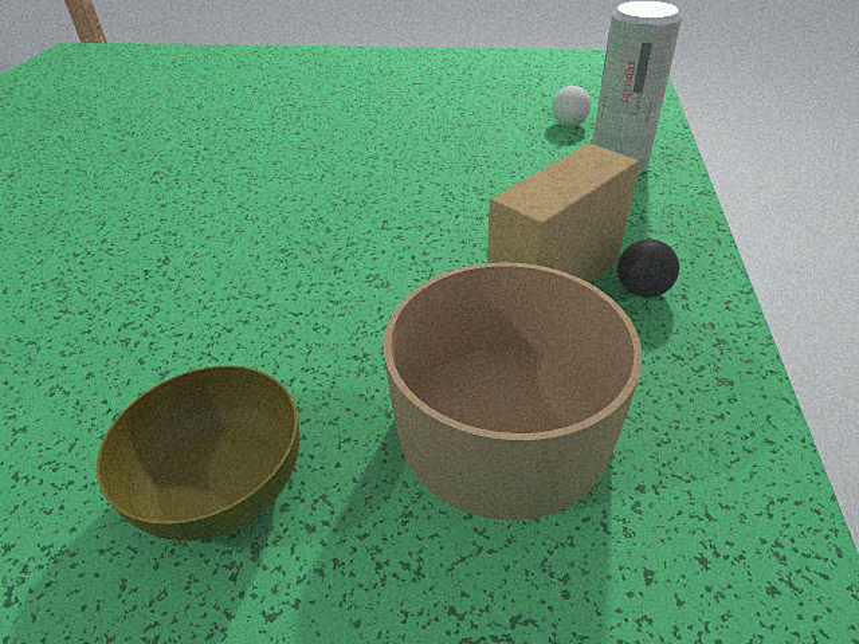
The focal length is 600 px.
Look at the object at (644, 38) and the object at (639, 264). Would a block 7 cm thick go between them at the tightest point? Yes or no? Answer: Yes.
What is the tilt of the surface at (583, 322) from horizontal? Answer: 89 degrees.
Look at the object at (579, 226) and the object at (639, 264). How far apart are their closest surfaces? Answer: 1 cm.
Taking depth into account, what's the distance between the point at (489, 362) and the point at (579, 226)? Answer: 10 cm.
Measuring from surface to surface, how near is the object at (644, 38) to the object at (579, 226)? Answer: 11 cm.
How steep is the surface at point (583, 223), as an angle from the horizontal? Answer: 90 degrees.
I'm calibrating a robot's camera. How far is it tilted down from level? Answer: 42 degrees.
